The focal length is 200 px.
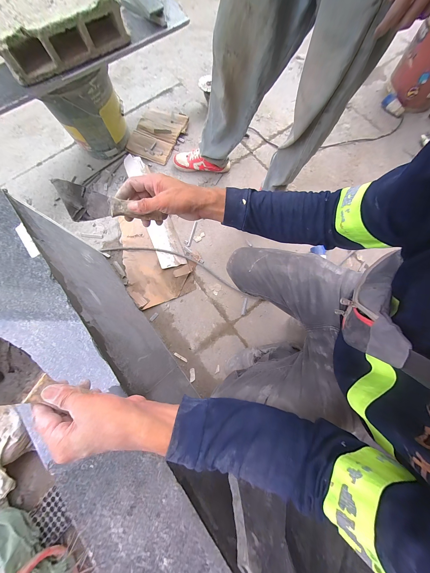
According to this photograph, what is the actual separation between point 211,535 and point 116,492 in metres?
0.170

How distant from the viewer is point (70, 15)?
581mm

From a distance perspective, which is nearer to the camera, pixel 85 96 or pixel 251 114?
pixel 251 114

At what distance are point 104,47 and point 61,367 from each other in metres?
1.055

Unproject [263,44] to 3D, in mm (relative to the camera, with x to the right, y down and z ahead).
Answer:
(112, -560, 453)

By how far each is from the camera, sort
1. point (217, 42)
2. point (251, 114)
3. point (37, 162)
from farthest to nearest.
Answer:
point (37, 162) → point (251, 114) → point (217, 42)

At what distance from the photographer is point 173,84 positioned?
115.9 cm

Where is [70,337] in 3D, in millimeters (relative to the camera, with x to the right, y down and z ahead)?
(-284, 100, 385)

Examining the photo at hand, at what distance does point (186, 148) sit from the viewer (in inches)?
40.42

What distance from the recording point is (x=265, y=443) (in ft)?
0.826

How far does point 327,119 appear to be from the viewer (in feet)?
1.565

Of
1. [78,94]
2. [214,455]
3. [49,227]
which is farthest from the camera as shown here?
[78,94]

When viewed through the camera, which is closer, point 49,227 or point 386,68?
point 49,227

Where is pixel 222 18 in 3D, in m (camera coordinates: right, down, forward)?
(0.017, -0.597, 0.435)

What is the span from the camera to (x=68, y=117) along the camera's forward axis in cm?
80.3

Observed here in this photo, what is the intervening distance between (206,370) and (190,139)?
3.752 ft

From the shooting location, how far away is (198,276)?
841 mm

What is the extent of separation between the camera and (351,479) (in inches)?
8.19

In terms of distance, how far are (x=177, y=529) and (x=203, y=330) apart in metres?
0.524

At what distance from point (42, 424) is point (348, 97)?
0.790m

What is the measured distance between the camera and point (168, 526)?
1.034 feet

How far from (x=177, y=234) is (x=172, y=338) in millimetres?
454

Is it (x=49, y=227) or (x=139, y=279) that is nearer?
(x=49, y=227)
